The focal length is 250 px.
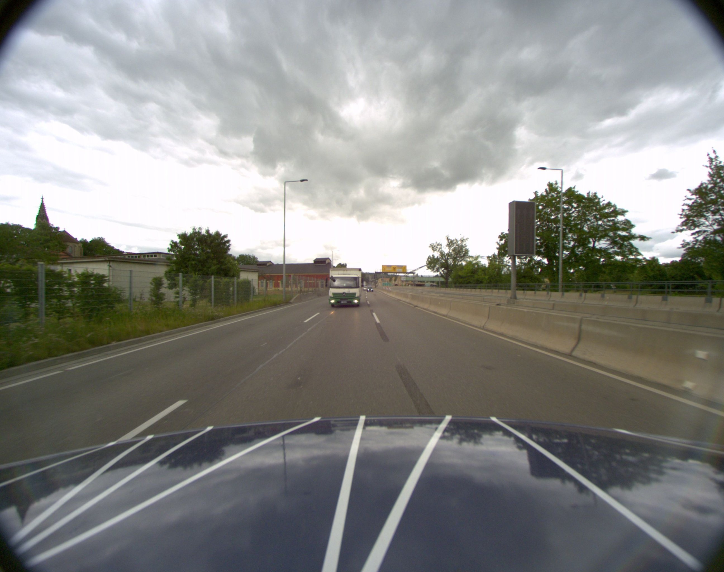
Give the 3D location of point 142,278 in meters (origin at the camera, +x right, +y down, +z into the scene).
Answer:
(-25.29, -1.22, 29.09)

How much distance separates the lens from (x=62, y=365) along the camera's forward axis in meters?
5.47

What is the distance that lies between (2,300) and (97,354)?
3.27 metres

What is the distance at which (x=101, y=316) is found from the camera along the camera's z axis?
9244mm

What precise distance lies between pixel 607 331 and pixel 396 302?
1887 cm

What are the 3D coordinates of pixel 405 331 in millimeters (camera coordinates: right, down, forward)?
(1490, 1487, 8954)

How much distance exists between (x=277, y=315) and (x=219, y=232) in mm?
17066

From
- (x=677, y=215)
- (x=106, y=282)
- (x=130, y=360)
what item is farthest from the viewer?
(x=677, y=215)

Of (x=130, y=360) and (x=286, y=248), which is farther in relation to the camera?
(x=286, y=248)

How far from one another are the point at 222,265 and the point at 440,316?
23.3 meters

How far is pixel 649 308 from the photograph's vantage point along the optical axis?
1447cm

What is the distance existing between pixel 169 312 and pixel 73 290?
2.92 m

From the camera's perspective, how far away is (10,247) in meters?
15.4

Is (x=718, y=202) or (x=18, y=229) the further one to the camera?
(x=18, y=229)

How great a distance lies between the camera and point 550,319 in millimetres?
5878

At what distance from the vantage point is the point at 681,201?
16841mm

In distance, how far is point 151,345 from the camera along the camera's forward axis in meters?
7.67

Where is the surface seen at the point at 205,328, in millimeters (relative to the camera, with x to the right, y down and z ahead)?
(-6524, 1651, 10532)

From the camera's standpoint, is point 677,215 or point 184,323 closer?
point 184,323

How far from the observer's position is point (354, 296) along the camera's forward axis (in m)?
18.8

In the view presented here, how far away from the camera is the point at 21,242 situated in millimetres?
14794

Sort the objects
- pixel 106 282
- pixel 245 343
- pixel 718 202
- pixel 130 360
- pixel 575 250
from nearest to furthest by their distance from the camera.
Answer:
pixel 130 360, pixel 245 343, pixel 106 282, pixel 718 202, pixel 575 250

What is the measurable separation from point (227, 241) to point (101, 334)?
71.0 feet
